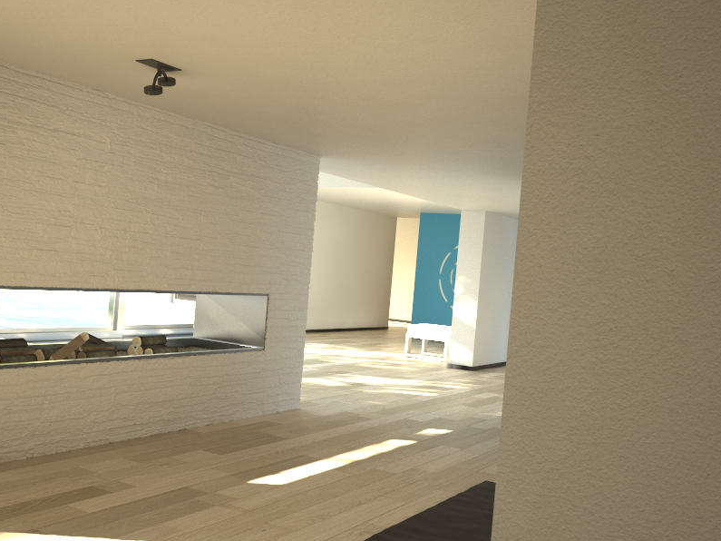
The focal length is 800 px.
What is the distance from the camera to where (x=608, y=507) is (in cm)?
151

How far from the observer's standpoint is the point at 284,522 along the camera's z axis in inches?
135

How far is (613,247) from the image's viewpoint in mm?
1524

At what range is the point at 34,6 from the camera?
291 cm

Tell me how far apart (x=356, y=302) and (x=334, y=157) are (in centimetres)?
858

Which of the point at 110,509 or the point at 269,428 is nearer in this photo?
the point at 110,509

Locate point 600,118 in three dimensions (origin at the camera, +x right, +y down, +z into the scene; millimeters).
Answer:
(461, -291, 1547)

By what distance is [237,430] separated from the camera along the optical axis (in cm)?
522

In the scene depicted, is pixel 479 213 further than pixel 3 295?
Yes

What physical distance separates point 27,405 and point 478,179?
408cm

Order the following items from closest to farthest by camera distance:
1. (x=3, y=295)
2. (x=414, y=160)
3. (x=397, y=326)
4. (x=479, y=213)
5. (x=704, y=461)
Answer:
(x=704, y=461)
(x=414, y=160)
(x=3, y=295)
(x=479, y=213)
(x=397, y=326)

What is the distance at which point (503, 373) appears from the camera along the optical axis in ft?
32.1

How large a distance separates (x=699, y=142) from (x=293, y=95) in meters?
2.85

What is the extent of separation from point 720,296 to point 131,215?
374 centimetres

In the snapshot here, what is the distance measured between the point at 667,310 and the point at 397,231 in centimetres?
1716

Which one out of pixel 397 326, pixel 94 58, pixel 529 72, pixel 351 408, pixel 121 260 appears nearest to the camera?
pixel 529 72

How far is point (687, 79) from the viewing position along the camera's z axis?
4.82 ft

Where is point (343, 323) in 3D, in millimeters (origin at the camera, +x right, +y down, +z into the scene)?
(-306, 944, 14286)

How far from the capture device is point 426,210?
13409 mm

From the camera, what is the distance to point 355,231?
14.4 m

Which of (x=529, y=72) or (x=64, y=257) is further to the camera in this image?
(x=64, y=257)

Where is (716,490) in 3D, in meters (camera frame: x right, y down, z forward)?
(0.63, 0.39, 1.42)

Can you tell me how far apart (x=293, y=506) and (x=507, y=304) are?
7.35 m
